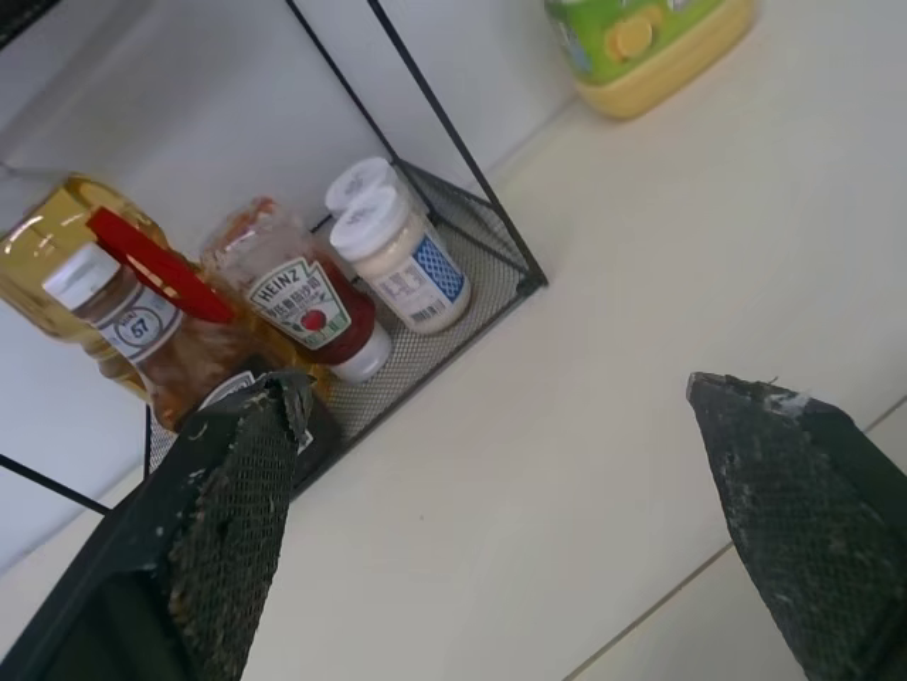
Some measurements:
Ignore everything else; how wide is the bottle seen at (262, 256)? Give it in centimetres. 6.4 centimetres
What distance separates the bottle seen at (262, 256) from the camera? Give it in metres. 0.381 metres
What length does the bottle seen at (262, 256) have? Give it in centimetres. 15.2 centimetres
